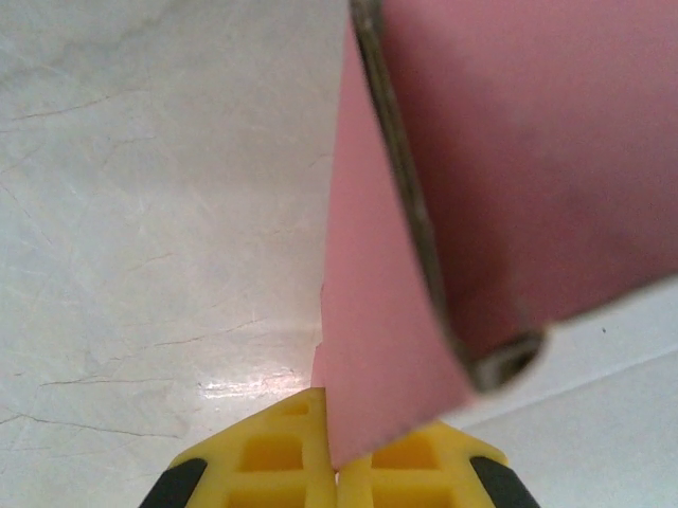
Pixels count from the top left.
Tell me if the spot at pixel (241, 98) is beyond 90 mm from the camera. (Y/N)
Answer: Y
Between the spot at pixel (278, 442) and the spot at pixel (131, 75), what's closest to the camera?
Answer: spot at pixel (278, 442)
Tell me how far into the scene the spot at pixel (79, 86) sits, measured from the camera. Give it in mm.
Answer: 135
